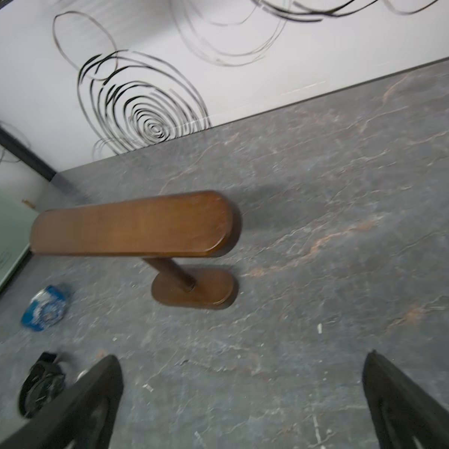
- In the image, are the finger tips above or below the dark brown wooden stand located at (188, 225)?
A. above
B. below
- B
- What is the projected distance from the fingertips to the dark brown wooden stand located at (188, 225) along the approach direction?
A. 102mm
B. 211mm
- A
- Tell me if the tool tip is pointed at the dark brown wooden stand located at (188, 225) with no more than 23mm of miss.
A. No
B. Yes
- A
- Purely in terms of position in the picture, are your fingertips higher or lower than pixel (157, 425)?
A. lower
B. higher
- B
